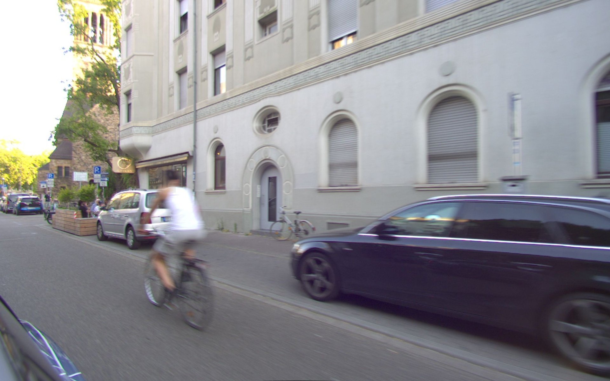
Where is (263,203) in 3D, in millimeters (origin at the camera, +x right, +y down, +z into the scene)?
(-1313, 485, 11388)

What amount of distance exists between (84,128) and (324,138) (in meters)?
30.9

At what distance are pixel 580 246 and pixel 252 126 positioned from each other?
10167 millimetres

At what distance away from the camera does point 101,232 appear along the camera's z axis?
1031cm

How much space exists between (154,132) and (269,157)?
9.36 m

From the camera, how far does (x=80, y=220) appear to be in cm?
1190

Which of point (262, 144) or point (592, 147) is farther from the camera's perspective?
point (262, 144)

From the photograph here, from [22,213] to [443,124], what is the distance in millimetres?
32471

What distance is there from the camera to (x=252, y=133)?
1143 cm

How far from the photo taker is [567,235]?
267 cm

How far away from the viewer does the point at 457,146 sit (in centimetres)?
703

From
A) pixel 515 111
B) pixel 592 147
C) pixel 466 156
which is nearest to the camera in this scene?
pixel 592 147

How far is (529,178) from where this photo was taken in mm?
5418

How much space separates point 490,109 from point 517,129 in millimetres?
657

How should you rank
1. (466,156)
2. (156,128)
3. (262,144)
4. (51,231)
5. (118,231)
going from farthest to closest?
(156,128)
(51,231)
(262,144)
(118,231)
(466,156)

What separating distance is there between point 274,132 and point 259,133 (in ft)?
2.92

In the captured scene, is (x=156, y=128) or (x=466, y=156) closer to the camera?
(x=466, y=156)

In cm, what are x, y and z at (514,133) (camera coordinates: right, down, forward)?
(412, -104, 609)

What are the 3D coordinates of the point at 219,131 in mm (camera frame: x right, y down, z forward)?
(-3281, -2275, 12863)

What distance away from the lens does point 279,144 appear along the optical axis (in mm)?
10451

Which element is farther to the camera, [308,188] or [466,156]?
[308,188]

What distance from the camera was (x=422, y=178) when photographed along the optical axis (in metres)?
7.35

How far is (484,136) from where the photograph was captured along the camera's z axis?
21.2 feet
